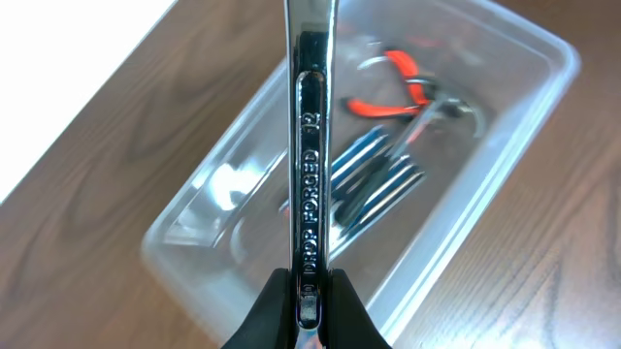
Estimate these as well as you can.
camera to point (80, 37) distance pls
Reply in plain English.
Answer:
Approximately 325 millimeters.
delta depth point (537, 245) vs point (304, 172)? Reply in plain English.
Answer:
Estimated 220 millimeters.
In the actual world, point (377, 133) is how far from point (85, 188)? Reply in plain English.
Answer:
Around 344 millimeters.
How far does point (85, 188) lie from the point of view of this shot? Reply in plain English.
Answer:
I'd say 368 millimeters.
